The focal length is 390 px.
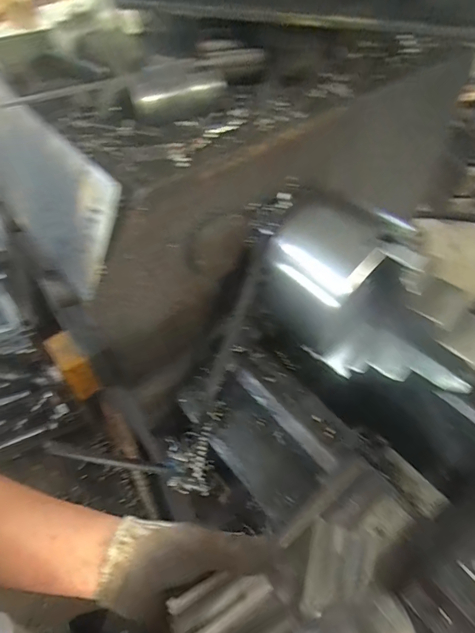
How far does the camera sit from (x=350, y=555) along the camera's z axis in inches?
16.42

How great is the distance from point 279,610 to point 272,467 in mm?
278

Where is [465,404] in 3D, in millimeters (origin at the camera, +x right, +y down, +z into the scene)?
(344, 132, 583)

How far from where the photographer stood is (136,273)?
1.509 ft

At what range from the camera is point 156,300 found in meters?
0.520

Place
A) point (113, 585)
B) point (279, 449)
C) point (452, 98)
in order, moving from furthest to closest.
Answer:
point (452, 98)
point (279, 449)
point (113, 585)

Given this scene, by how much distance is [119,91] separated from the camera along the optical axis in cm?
48.2

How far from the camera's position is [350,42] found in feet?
1.981

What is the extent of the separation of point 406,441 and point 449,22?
0.594m

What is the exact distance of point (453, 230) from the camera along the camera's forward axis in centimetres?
188.9

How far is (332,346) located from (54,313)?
0.699 meters

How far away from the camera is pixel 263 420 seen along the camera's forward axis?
2.097ft

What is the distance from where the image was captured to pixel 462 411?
0.586 metres

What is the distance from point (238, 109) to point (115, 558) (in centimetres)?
50.6

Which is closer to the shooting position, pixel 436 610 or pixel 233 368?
pixel 436 610

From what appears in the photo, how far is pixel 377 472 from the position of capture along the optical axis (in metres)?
0.501

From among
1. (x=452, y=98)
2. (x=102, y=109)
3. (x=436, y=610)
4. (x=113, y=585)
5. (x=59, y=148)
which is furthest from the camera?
(x=452, y=98)

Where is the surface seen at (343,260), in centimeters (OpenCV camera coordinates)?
(14.2, -7.4, 51.9)

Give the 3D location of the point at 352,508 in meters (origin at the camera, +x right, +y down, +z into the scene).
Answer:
(0.140, 0.233, 0.471)

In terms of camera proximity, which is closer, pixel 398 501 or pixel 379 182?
pixel 398 501

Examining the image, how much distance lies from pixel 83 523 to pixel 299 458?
0.368 metres

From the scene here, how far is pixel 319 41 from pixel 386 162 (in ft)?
0.720

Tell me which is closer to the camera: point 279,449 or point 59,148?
point 59,148
